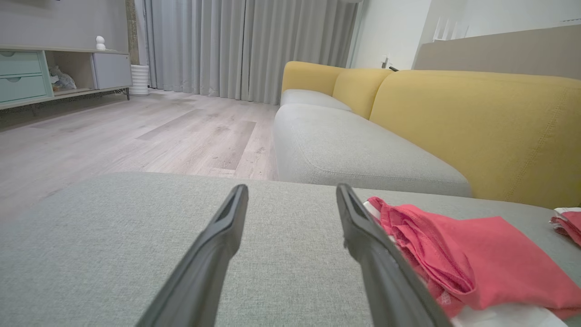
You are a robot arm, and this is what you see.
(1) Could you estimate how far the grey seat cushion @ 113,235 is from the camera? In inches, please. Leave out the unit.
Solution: 9.2
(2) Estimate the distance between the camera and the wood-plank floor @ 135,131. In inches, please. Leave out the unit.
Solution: 62.0
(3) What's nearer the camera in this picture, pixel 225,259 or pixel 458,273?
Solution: pixel 225,259
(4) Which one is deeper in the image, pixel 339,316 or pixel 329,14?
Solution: pixel 329,14
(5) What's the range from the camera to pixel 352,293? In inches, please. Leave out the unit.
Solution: 8.0
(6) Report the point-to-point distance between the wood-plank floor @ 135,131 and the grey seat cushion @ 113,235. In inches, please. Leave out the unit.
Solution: 65.6
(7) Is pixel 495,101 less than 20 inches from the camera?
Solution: no
